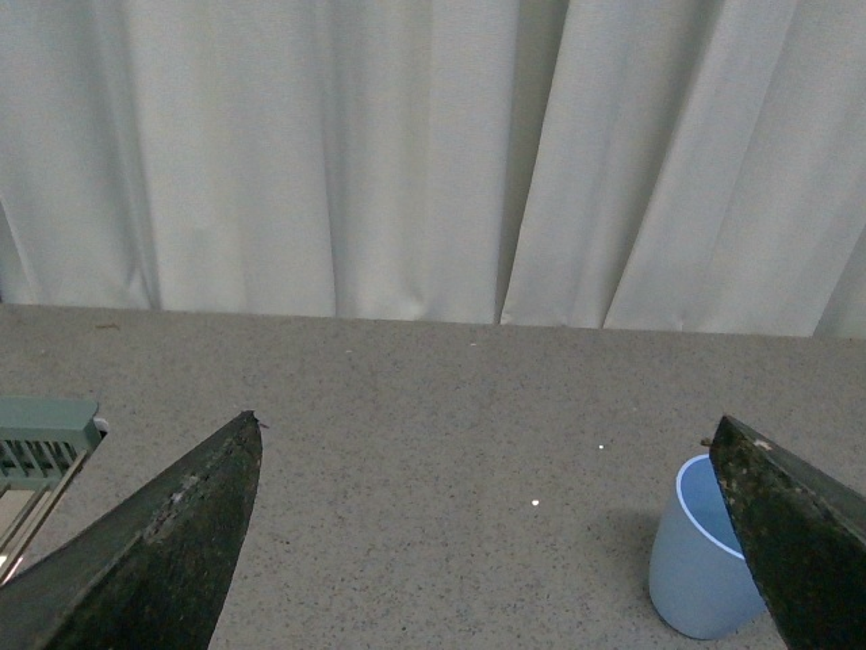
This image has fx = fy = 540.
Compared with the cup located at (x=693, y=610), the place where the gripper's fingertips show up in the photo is higher.
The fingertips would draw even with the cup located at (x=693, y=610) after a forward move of 121 millimetres.
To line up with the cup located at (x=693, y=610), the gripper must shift right.
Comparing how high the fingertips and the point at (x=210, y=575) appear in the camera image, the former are higher.
